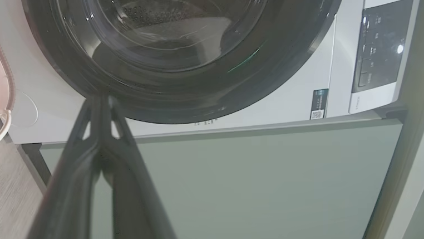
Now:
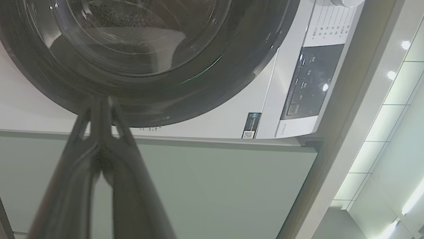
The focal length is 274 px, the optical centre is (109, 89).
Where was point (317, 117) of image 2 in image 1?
[395, 84]
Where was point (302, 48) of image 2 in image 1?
[364, 10]
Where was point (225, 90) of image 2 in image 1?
[281, 70]
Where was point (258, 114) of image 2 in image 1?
[325, 90]
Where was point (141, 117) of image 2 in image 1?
[194, 111]
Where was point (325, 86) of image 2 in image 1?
[399, 48]
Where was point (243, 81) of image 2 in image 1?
[300, 57]
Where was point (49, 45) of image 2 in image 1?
[91, 55]
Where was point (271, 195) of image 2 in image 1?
[354, 178]
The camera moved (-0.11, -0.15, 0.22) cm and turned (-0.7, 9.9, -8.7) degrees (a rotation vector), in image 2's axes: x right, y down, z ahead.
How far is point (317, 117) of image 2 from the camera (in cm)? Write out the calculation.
In image 1: (395, 84)
Lens distortion: too large to triangulate
Estimated depth: about 56.0 cm
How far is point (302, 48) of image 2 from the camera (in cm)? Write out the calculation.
In image 1: (364, 10)
Lens distortion: too large to triangulate
Estimated depth: about 47.9 cm
